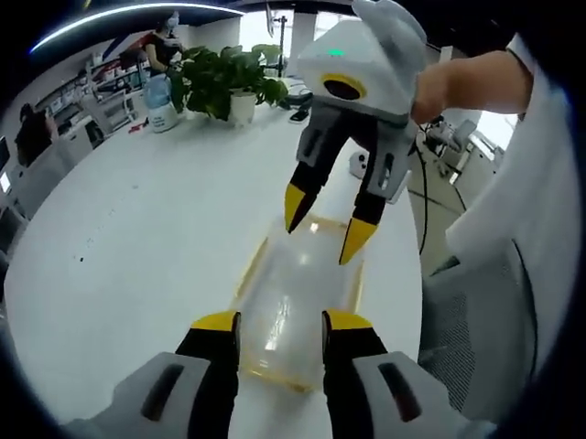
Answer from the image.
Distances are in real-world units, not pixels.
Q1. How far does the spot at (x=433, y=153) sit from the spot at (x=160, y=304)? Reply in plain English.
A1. The spot at (x=160, y=304) and the spot at (x=433, y=153) sit about 368.8 centimetres from each other.

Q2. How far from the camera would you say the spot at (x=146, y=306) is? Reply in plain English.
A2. From the lens, the spot at (x=146, y=306) is about 19.1 centimetres away.

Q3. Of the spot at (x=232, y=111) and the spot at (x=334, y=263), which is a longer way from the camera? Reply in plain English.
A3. For the spot at (x=232, y=111) versus the spot at (x=334, y=263), the deeper object is the spot at (x=232, y=111).

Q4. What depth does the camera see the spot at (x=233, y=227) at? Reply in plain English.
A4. From where the picture was taken, the spot at (x=233, y=227) is about 29.6 centimetres away.

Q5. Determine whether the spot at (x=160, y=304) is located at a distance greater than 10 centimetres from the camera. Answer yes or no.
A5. yes

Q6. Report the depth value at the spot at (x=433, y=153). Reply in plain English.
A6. The range from the camera to the spot at (x=433, y=153) is 246.9 centimetres.

